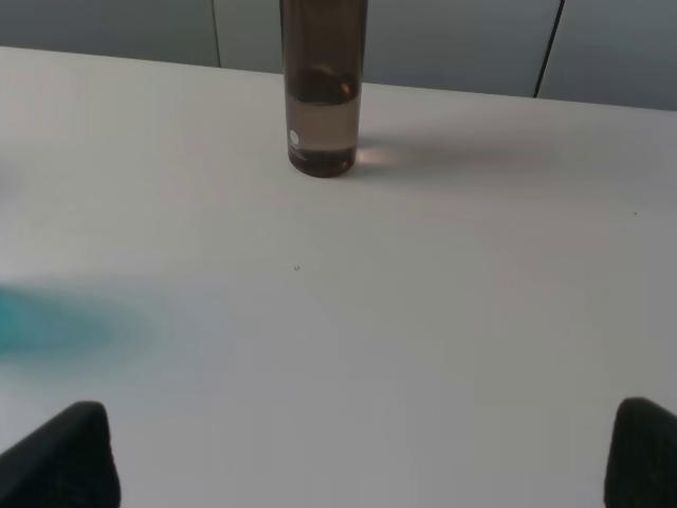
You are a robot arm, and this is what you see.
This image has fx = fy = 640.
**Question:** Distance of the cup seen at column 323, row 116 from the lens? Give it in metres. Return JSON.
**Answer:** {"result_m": 0.519}

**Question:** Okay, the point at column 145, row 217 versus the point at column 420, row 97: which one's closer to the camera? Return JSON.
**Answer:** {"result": "point at column 145, row 217"}

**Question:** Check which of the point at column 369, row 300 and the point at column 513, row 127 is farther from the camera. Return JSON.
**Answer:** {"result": "point at column 513, row 127"}

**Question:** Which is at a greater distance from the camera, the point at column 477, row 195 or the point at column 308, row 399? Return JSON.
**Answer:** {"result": "point at column 477, row 195"}

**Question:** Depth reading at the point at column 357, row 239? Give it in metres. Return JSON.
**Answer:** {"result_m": 0.514}

